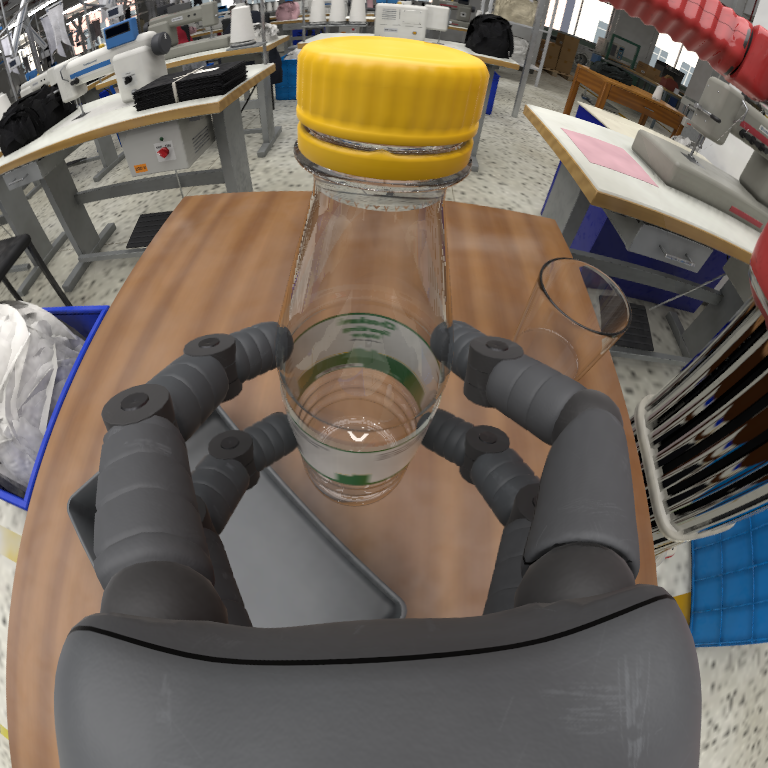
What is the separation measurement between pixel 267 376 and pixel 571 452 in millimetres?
268

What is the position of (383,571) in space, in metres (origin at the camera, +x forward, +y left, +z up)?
(0.226, 0.000, -0.122)

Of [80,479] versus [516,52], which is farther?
[516,52]

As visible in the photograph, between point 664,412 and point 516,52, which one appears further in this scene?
point 516,52

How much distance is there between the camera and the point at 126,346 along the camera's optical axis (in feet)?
1.00

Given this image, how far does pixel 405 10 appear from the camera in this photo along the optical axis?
4.258ft

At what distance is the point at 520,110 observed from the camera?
3.06 metres

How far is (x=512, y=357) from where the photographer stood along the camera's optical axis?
99 mm

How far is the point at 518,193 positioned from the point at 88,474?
7.606 ft

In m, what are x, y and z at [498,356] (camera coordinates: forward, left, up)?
(0.099, -0.031, 0.007)

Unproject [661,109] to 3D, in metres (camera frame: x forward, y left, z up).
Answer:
(1.942, -2.311, 2.286)

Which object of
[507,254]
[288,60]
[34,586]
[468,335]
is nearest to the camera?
[468,335]

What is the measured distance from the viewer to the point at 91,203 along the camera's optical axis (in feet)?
5.85

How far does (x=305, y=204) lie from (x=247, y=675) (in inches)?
19.24

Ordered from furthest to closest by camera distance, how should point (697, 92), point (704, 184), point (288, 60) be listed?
point (697, 92), point (288, 60), point (704, 184)

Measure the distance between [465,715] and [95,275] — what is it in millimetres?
2048

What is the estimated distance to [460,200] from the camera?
1.81m

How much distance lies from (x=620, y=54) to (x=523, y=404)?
11.44 meters

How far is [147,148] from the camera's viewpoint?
0.84 metres

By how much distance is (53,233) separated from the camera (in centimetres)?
162.3

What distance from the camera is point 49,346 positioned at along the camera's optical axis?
0.56 meters

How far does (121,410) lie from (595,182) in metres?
0.78

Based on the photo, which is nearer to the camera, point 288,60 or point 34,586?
point 34,586
